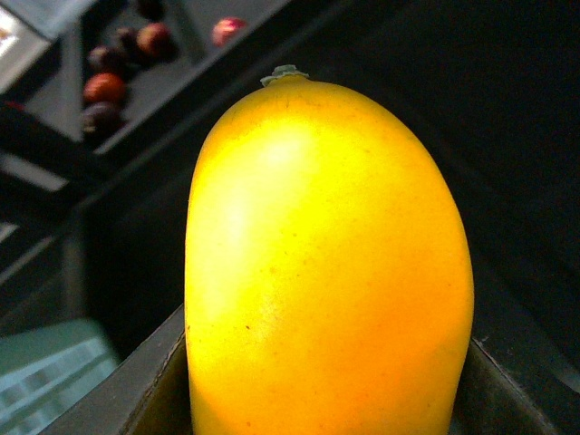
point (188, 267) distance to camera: 3 in.
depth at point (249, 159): 3 in.
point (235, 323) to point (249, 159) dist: 1 in.
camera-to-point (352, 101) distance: 3 in.
